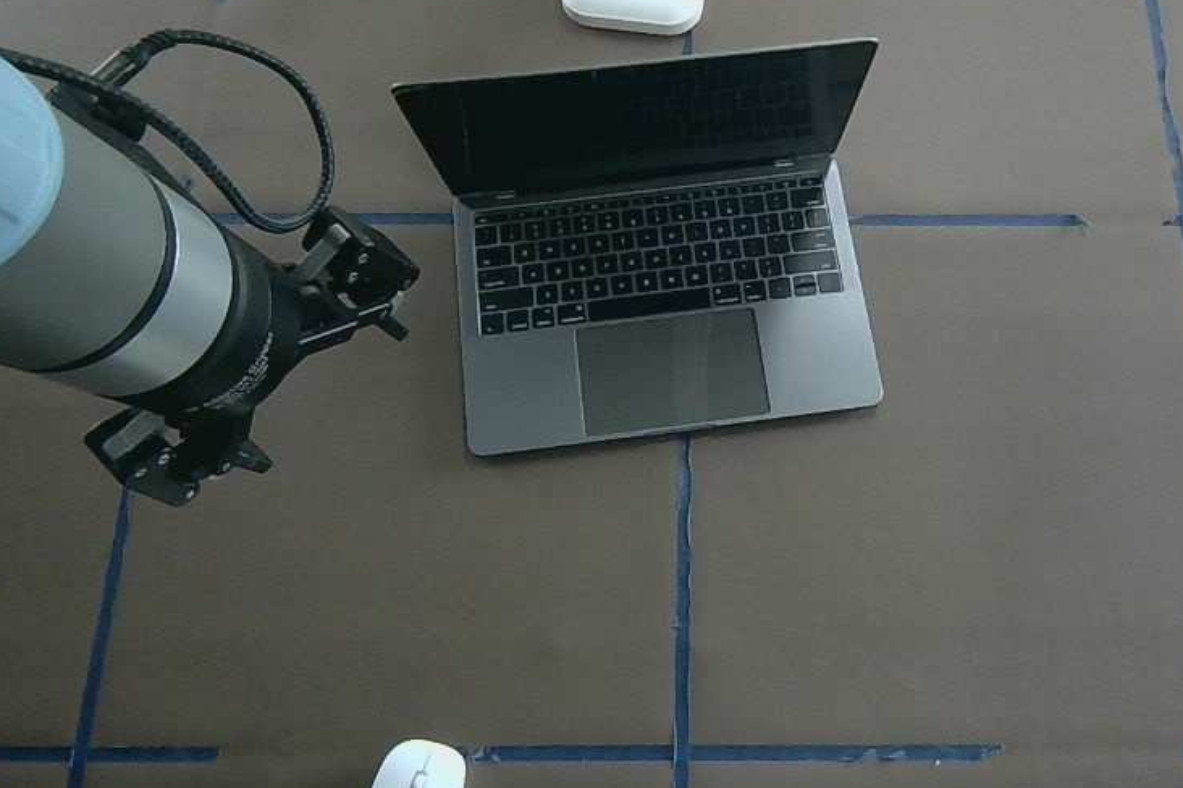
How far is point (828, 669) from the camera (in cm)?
77.8
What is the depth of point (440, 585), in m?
0.795
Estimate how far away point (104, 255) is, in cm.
32.5
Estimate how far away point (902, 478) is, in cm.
82.4
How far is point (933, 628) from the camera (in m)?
0.788
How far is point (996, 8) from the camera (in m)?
0.976
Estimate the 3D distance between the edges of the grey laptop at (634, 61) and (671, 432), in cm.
30.5
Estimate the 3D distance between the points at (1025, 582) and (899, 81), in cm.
41.9
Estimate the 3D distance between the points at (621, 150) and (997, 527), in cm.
40.8
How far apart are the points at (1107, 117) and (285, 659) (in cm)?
75.8
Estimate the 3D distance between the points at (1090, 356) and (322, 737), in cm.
61.4
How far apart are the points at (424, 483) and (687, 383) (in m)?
0.205
